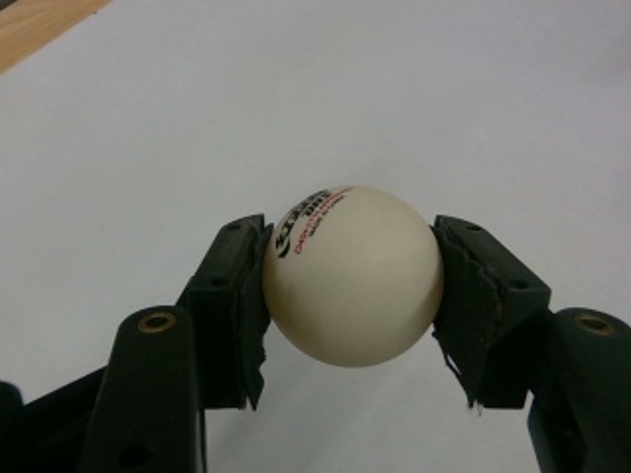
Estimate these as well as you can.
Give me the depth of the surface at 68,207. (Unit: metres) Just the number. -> 0.238
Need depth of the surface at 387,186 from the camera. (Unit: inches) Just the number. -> 9.3
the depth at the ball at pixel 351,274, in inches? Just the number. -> 2.9
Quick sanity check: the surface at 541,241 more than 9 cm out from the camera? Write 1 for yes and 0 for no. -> 1
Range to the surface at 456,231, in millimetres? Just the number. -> 83
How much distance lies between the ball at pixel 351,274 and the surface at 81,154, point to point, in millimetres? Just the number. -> 239
